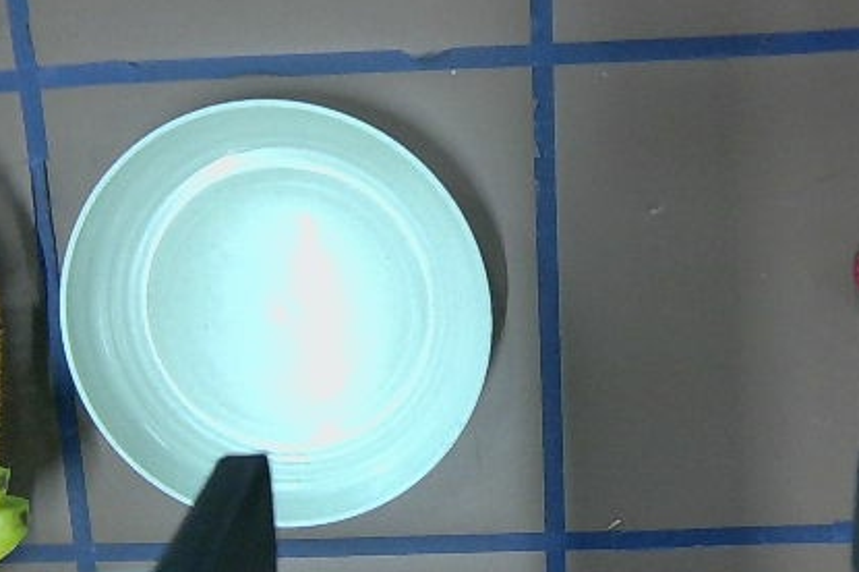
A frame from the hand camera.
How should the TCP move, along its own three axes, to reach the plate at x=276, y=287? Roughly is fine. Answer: left 12 cm, then down 5 cm, then forward 29 cm
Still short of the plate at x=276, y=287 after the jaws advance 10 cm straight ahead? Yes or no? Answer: yes
